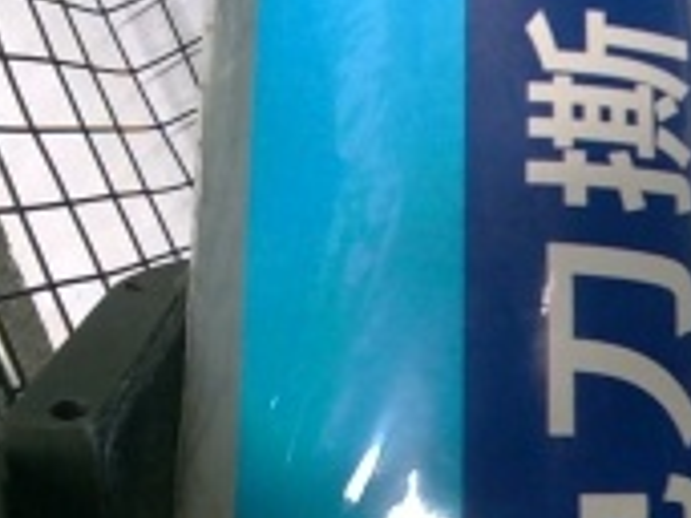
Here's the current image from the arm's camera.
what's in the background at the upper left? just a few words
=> a dark wire grid or basket
delta depth the spot at [135, 87] vs the glossy blue box seen at [495, 285]? Round it.
=> 13 cm
Estimate depth: the spot at [628, 232]. Round it.
=> 6 cm
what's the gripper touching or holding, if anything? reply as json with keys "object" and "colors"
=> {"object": "shiny package with large printed characters", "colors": ["blue", "teal", "white"]}
For the spot at [385, 390] and the spot at [119, 54], which is farther from the camera?
=> The spot at [119, 54]
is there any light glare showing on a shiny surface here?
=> yes, there are bright reflections near the bottom of the shiny surface.
